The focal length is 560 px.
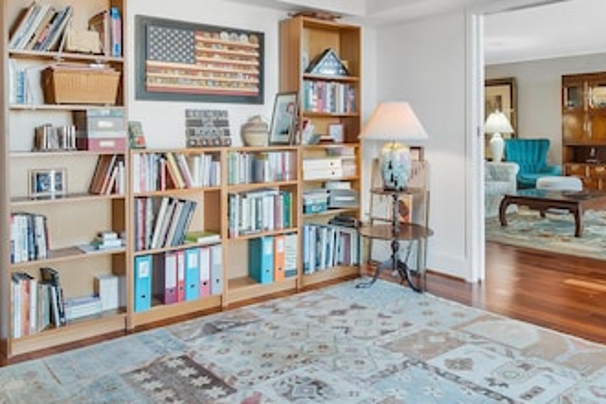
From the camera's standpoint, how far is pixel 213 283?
12.8 feet

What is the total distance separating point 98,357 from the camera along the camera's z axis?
10.4 feet

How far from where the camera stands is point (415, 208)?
4.58 m

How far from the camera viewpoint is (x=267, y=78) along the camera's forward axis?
14.1 feet

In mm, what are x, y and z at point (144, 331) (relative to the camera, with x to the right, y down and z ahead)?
(-885, 727, 3512)

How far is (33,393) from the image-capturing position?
2777mm

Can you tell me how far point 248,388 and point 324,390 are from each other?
0.34m

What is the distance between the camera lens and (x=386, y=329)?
3.31 metres

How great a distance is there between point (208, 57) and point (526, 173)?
5696mm

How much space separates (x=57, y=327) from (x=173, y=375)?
3.02 feet

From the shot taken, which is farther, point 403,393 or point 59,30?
point 59,30

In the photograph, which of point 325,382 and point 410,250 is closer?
point 325,382

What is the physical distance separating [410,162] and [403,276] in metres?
0.86

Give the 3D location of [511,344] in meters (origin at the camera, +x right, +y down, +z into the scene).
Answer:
(1.13, 0.76, 2.99)

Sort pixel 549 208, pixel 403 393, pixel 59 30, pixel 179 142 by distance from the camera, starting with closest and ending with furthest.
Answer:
pixel 403 393 < pixel 59 30 < pixel 179 142 < pixel 549 208

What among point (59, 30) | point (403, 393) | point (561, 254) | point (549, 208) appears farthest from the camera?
point (549, 208)

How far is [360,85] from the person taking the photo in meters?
4.44

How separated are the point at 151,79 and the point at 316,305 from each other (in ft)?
6.05

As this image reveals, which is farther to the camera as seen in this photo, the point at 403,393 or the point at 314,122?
the point at 314,122

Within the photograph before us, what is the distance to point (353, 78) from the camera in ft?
14.6

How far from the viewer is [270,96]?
435 centimetres

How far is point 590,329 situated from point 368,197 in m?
2.21

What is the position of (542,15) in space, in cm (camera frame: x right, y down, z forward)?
(257, -200, 557)
